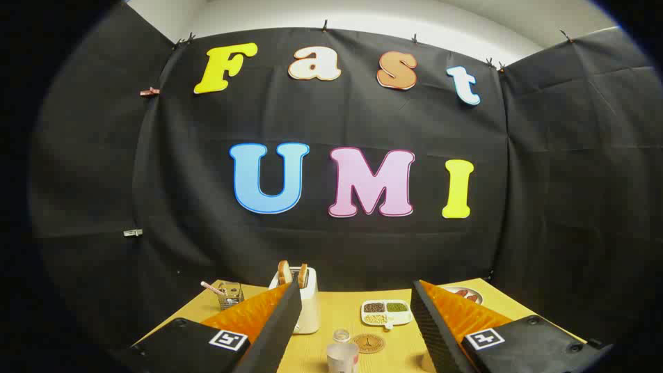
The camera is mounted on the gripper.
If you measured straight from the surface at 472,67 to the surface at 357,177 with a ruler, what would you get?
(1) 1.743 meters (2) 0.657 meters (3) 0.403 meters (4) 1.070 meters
4
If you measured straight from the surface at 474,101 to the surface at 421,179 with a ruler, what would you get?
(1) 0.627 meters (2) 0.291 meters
1
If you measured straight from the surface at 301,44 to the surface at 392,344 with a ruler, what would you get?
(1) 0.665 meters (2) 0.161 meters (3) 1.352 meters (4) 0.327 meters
3
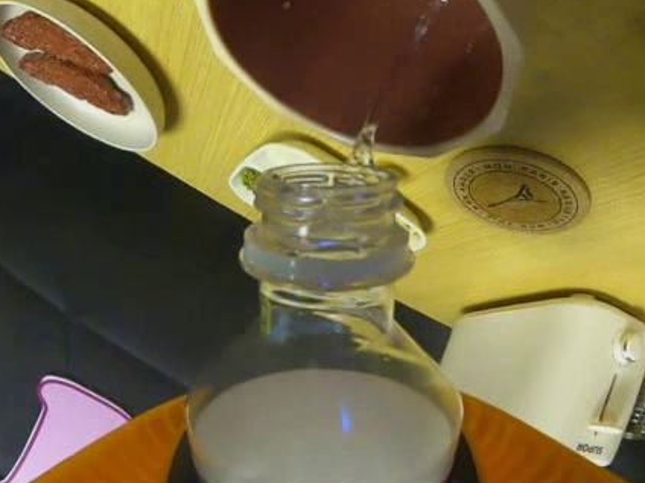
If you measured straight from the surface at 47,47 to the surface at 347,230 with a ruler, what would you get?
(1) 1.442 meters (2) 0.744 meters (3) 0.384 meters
3
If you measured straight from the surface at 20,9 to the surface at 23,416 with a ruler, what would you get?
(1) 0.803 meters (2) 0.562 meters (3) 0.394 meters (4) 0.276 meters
2
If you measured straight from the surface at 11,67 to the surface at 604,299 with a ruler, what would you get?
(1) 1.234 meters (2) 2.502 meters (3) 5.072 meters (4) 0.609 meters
4
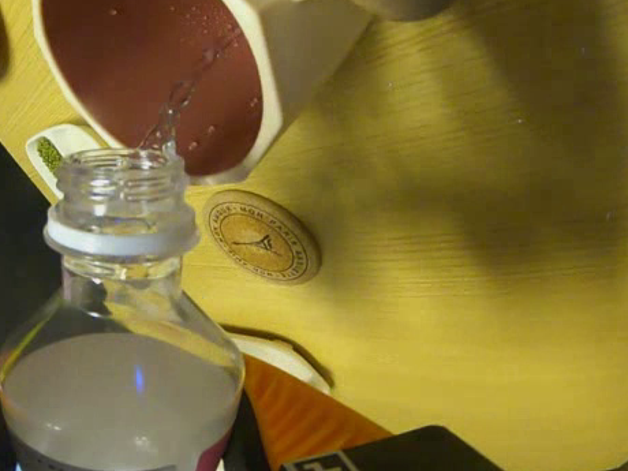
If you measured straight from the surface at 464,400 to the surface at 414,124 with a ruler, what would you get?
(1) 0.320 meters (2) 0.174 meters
1
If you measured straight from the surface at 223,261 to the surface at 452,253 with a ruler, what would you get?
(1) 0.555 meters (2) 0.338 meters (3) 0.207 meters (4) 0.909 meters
3
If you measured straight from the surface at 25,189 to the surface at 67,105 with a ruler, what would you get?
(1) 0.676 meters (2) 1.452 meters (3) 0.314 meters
3
